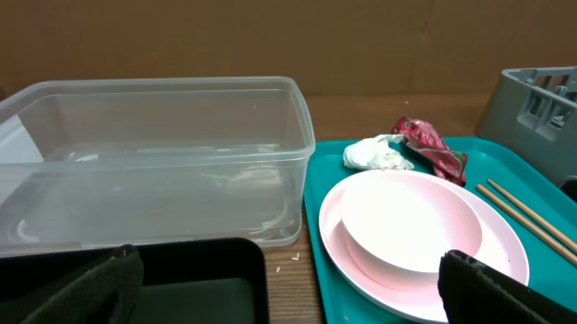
How far in front of the end effector tip, along its axis, is the teal tray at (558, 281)? 12.6 cm
Is the teal tray leftward or rightward of the gripper? right
What's the image-vertical offset of the teal tray from the gripper's line in the wrist camera? 15.1 cm down
